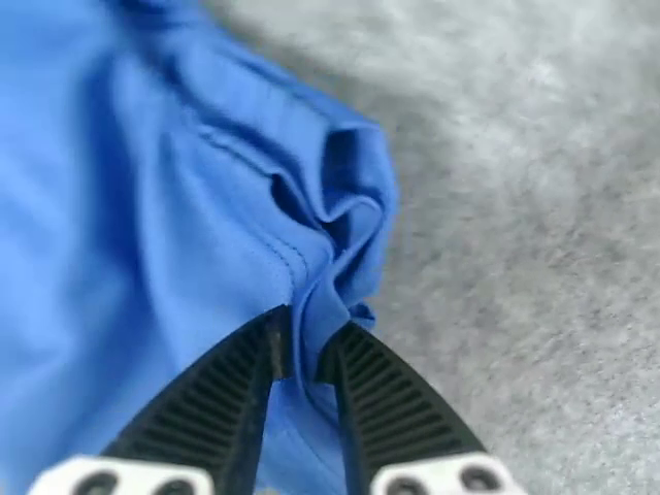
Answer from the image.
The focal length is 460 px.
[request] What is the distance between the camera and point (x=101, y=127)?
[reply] Its depth is about 128 millimeters.
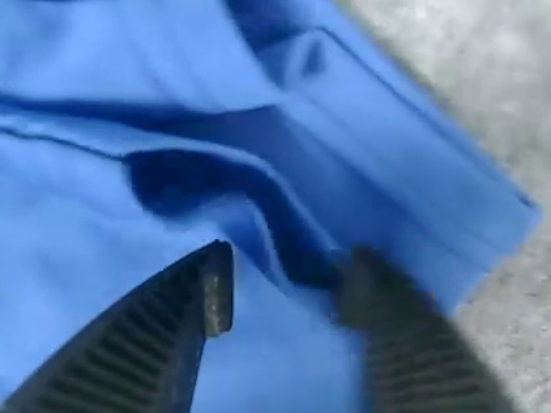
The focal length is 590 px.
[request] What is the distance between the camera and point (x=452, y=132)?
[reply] Its depth is about 119 millimeters.
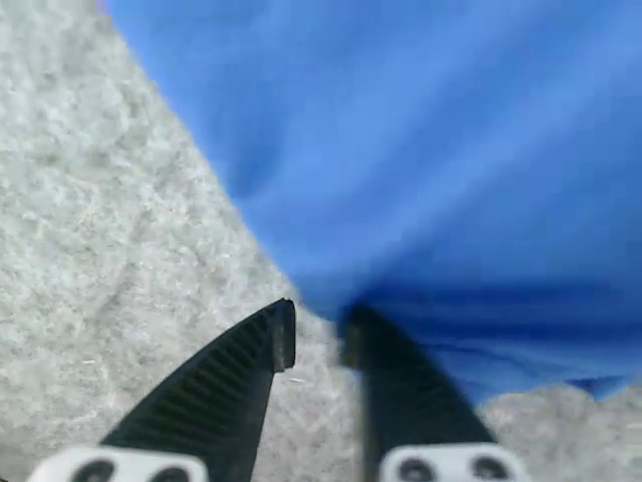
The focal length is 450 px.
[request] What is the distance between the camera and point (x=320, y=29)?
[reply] Its depth is about 95 millimeters.
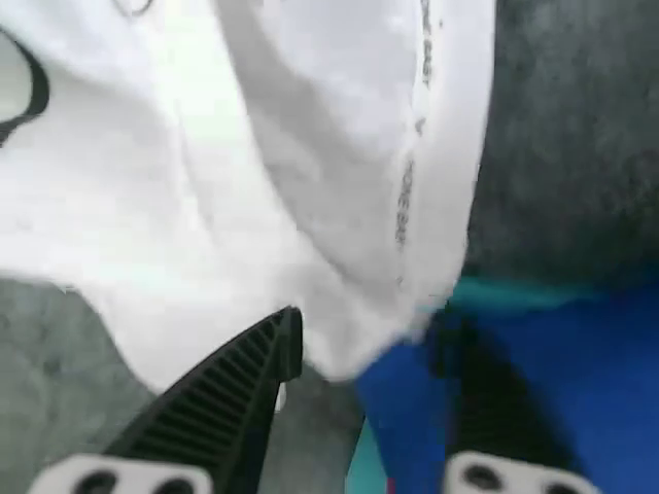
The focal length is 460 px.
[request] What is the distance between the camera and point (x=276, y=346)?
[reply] Its depth is about 114 millimeters.
